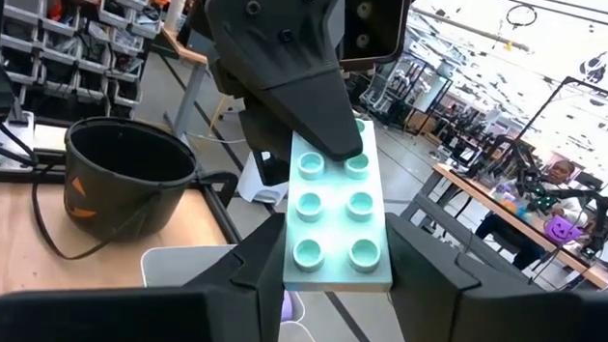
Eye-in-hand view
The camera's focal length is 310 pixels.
How far back from the lens is pixel <599, 273>?

1.69 m

How far back from the lens is pixel <417, 213>?

2.77 m

How far back from the lens is pixel <169, 189>?

0.43 m

How far back from the lens is pixel <246, 168>?

2.29 m

How far back from the lens is pixel <580, 41>?

3.95 m

How far back from the lens is pixel <158, 235>?

0.51 m

depth of pixel <181, 91>

3.41 m

Give me the direct distance from pixel <417, 213> to pixel <599, 273>.

1.26 m

